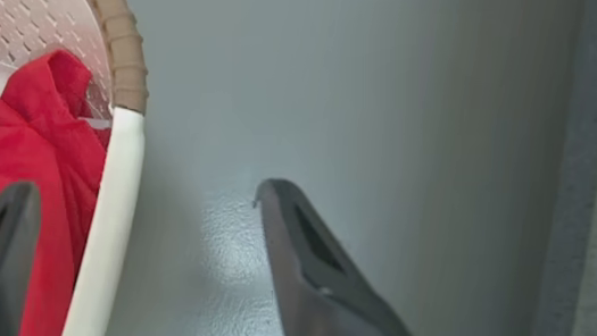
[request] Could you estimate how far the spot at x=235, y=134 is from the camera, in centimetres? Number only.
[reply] 29.2
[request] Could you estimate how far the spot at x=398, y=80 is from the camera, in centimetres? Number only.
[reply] 31.3
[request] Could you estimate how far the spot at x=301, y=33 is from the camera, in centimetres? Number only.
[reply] 30.7
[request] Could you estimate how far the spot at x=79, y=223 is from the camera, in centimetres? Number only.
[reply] 22.0
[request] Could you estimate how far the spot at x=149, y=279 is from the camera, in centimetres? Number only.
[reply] 27.3
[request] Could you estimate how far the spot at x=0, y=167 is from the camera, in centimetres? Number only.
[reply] 22.4
